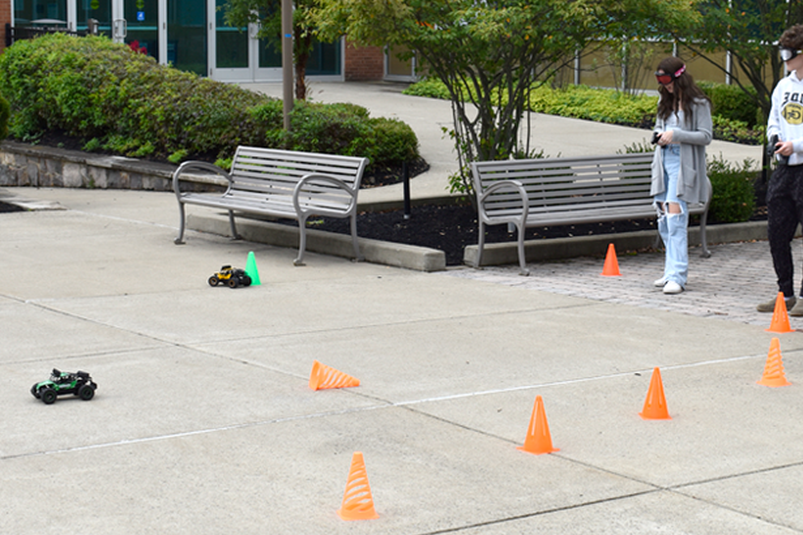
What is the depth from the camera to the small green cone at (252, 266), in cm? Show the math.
Opposite edges: (248, 251), (257, 285)
Physical size across the line of sight: about 28.3 cm
Size in pixels = sqrt((257 - 248)^2 + (285 - 251)^2) = 35 px
Focal length: about 1180 px
Depth = focal length * physical size / size in pixels = 1180 * 28.3 / 35 = 954.1 cm
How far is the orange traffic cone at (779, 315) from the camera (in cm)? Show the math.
Opposite edges: (781, 291), (768, 332)
Physical size across the line of sight: about 28.3 cm
Size in pixels = sqrt((781 - 768)^2 + (332 - 291)^2) = 43 px
Depth = focal length * physical size / size in pixels = 1180 * 28.3 / 43 = 776.6 cm
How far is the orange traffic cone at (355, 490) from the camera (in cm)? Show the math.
Opposite edges: (354, 451), (371, 519)
Physical size across the line of sight: about 26.3 cm
Size in pixels = sqrt((371 - 354)^2 + (519 - 451)^2) = 70 px
Depth = focal length * physical size / size in pixels = 1180 * 26.3 / 70 = 443.3 cm
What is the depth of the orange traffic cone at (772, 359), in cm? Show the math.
Opposite edges: (777, 337), (762, 385)
Physical size across the line of sight: about 27.6 cm
Size in pixels = sqrt((777 - 762)^2 + (385 - 337)^2) = 50 px
Depth = focal length * physical size / size in pixels = 1180 * 27.6 / 50 = 651.4 cm
